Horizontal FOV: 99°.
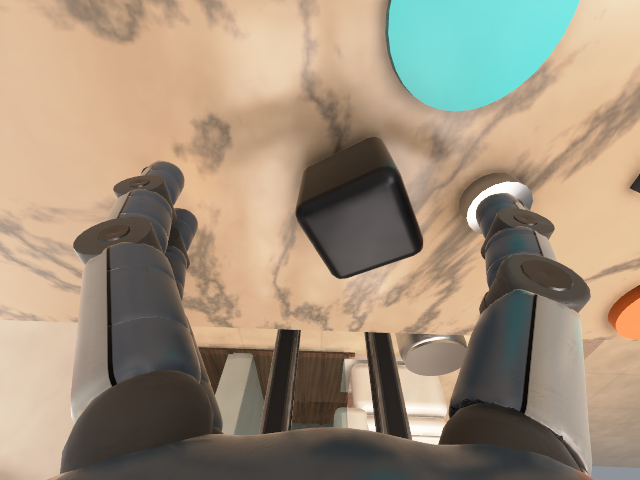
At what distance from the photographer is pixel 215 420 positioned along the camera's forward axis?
6.2 centimetres

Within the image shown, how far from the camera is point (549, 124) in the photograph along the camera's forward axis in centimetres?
14.5

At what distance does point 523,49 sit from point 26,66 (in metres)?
0.237

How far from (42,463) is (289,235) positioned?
1.838 meters

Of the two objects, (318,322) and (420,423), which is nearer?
(318,322)

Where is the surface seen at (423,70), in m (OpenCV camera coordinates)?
(0.048, -0.078, 0.126)

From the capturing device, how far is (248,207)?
0.593 ft

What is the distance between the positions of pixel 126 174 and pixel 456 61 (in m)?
0.192

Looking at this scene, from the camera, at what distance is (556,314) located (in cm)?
6.4

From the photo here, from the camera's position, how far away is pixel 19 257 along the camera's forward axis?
0.213 metres

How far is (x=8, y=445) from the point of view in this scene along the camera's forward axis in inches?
41.78

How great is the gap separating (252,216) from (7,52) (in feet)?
0.462

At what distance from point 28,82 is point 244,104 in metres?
0.111

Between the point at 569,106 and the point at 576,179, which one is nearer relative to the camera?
the point at 569,106

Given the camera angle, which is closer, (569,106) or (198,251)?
(569,106)

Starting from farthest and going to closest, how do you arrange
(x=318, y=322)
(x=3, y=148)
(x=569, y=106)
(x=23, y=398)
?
1. (x=23, y=398)
2. (x=318, y=322)
3. (x=3, y=148)
4. (x=569, y=106)

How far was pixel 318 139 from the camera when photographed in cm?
15.3

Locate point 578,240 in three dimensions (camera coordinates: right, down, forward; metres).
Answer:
(0.178, 0.000, 0.188)

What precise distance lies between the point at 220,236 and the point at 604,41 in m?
0.230

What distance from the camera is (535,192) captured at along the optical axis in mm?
168

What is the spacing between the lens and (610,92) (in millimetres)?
136

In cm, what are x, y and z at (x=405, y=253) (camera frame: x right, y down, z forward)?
(4.1, 0.6, 12.9)

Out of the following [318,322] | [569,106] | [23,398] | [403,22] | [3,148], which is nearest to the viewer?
[403,22]
